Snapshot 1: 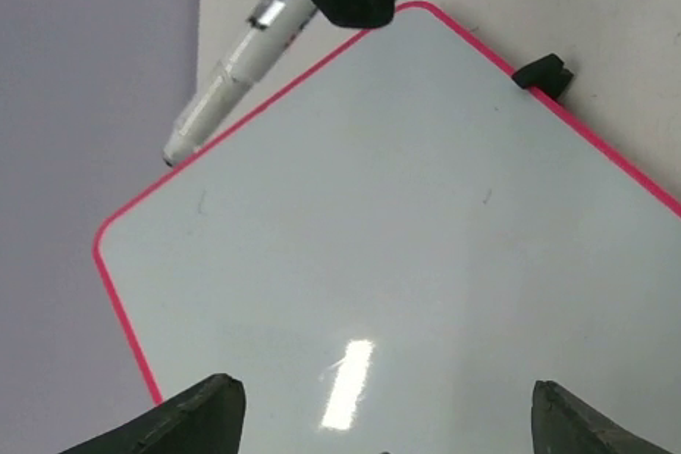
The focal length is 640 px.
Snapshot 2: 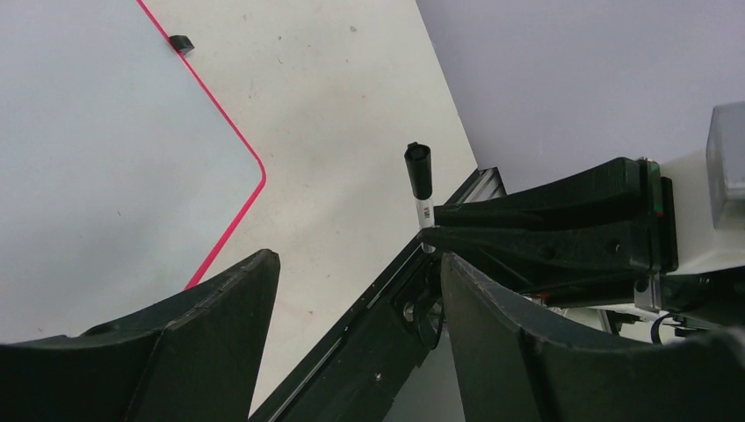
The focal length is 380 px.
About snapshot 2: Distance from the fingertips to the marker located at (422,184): 0.063 m.
